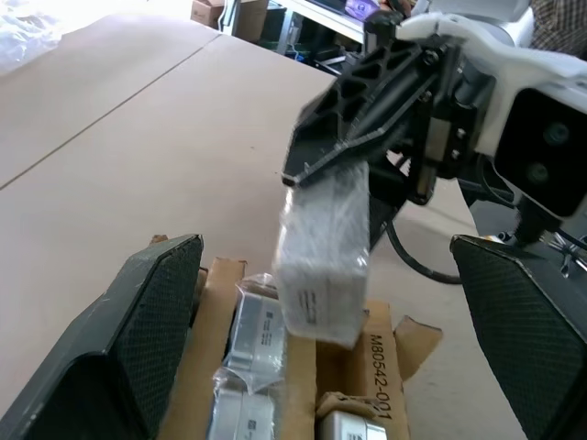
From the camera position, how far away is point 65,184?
233mm

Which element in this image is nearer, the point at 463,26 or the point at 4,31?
the point at 463,26

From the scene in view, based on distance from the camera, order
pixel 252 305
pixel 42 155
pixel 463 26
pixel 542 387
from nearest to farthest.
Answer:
1. pixel 542 387
2. pixel 463 26
3. pixel 252 305
4. pixel 42 155

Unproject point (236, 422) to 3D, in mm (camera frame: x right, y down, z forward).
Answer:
(-20, 69, 126)

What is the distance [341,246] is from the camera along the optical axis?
0.296 ft

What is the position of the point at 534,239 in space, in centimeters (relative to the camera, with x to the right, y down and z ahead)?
(10.3, 0.7, 15.4)

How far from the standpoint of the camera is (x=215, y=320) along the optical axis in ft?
0.54

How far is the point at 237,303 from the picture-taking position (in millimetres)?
165

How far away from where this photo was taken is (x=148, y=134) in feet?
0.98

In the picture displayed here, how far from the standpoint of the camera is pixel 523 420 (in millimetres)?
70

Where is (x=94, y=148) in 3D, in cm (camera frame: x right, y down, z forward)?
(-15.0, -5.7, 26.8)

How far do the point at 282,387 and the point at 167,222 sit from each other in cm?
14.0

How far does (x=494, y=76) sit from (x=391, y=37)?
4.2 cm

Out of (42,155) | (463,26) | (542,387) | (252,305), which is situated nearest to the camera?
(542,387)

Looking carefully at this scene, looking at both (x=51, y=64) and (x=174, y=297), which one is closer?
(x=174, y=297)

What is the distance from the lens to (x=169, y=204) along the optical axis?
0.25 meters

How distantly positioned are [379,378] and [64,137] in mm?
268

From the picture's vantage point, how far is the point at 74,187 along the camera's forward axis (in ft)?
0.77

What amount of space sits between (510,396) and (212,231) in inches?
7.89

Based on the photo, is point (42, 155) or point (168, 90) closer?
point (42, 155)

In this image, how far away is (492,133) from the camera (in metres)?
0.14

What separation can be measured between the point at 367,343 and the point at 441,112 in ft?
0.37

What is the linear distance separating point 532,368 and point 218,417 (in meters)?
0.10
